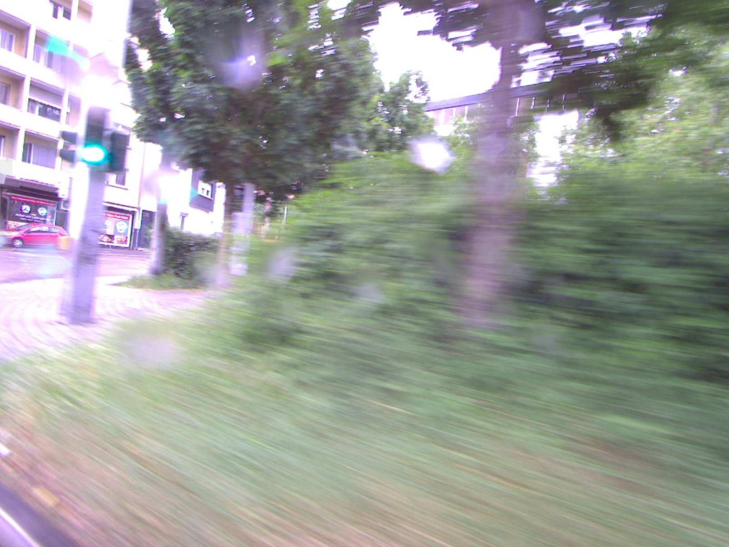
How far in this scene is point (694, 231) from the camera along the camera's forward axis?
271 cm

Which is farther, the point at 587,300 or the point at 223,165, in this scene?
the point at 223,165

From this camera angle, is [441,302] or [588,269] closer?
[441,302]

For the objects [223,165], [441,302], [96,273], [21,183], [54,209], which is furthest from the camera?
[54,209]

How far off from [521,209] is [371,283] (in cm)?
124

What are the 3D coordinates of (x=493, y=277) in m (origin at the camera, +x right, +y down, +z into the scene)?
(0.83, 0.02, 2.84)

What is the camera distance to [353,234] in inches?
140

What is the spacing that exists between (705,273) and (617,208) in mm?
648

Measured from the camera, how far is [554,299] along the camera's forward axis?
372 centimetres

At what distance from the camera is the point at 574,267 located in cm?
286

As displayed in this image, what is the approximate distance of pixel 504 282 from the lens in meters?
2.88

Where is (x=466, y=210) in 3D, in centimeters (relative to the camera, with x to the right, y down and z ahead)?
(68, -40, 298)

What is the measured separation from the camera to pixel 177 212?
3940cm

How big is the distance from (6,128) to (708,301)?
35.5m

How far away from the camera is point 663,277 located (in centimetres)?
270

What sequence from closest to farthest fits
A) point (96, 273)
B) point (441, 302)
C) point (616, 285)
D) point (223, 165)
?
point (441, 302), point (616, 285), point (96, 273), point (223, 165)

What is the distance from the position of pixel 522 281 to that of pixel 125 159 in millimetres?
6143

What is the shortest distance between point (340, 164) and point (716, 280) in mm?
3425

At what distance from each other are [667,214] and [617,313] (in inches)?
31.7

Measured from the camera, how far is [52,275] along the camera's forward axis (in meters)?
14.9

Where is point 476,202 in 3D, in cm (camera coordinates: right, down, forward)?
(74, -45, 295)

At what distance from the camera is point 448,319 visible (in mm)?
2821

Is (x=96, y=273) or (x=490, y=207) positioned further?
(x=96, y=273)
